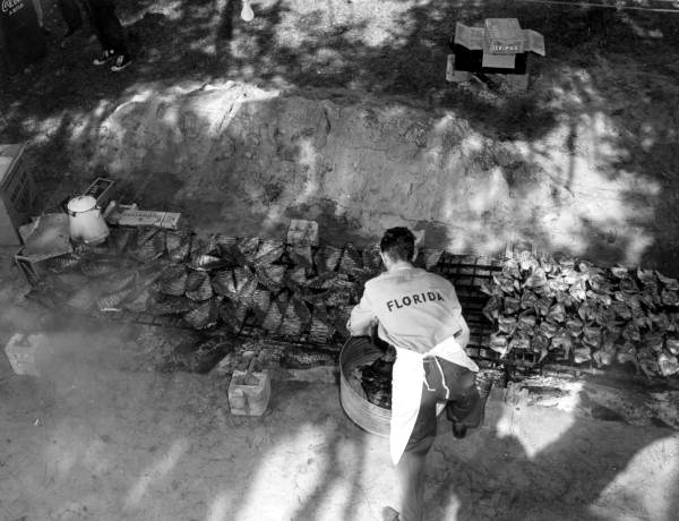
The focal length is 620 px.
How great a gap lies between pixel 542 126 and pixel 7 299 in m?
6.47

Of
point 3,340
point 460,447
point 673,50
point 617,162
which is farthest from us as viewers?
point 673,50

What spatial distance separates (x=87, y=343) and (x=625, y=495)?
4702 mm

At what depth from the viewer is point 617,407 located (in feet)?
16.8

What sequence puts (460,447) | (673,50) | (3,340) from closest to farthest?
(460,447) → (3,340) → (673,50)

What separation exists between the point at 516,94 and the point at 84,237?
566cm

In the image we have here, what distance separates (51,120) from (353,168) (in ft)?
14.6

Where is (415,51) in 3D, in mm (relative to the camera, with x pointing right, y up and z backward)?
(1117, 3053, -9117)

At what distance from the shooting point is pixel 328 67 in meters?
8.82

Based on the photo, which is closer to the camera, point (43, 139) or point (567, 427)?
point (567, 427)

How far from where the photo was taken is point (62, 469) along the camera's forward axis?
4895mm

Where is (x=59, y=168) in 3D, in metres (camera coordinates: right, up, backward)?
(-3.57, 1.18, -7.95)

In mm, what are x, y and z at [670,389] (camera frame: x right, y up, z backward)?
(2694, -1045, -5074)

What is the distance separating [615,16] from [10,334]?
31.5 ft

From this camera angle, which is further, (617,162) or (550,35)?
(550,35)

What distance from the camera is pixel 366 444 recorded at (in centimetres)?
498

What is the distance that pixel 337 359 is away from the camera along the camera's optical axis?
5.43 metres

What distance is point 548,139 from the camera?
25.2ft

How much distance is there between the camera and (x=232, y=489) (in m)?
4.73

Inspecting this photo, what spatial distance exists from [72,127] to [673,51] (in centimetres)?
863

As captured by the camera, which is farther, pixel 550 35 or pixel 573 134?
pixel 550 35

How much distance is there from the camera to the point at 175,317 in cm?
584

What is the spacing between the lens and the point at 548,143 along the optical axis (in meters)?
7.64
